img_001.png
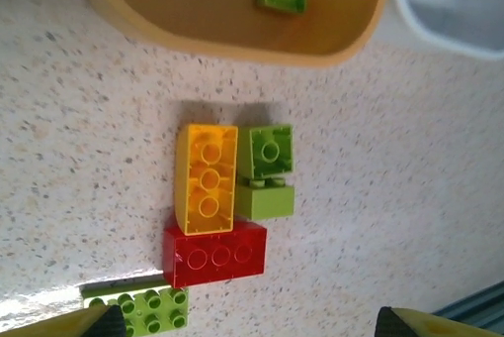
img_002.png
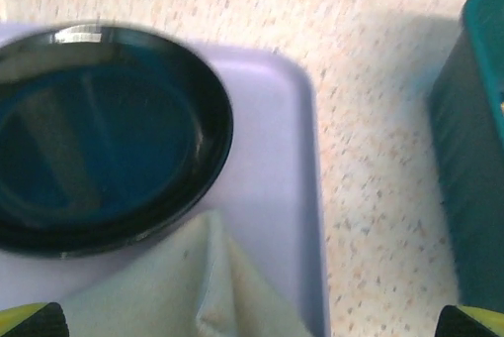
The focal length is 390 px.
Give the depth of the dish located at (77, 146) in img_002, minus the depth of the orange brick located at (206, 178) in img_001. -3.0 centimeters
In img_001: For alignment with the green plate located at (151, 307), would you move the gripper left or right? Left
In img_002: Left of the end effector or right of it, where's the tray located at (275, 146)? Right
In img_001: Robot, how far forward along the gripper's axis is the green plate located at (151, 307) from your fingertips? 10.3 centimeters
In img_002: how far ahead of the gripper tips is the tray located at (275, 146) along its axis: 13.6 centimeters
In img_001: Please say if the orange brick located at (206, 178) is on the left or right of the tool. Left
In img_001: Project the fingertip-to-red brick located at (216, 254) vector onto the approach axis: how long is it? 12.5 centimeters
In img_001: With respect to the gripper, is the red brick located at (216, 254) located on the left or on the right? Left
